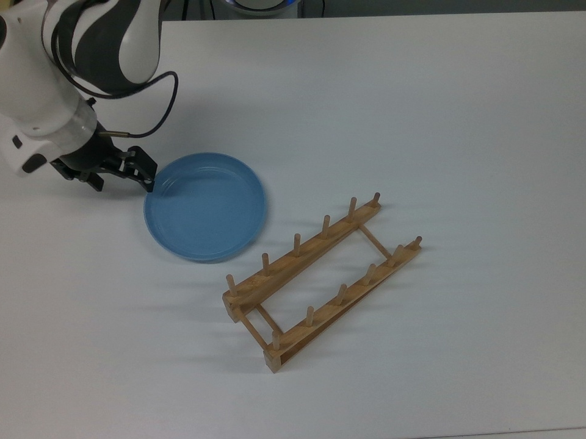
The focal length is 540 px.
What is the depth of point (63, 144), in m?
0.70
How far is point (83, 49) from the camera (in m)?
0.60
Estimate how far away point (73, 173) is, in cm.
85.4
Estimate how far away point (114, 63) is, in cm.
60.7
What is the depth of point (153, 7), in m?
0.63
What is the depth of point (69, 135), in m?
0.69
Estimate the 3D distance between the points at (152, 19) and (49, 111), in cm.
16.6
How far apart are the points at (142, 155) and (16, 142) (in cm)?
16.7
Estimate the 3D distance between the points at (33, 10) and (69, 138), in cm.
15.5
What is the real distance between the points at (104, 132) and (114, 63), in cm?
17.8
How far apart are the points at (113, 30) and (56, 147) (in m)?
0.19
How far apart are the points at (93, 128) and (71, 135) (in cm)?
3.6
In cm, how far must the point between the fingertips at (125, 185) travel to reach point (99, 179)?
4.4
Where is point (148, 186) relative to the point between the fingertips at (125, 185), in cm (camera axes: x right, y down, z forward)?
4.5, 0.2, -2.3
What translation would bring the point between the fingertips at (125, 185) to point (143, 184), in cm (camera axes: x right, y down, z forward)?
4.1, 0.0, -3.8
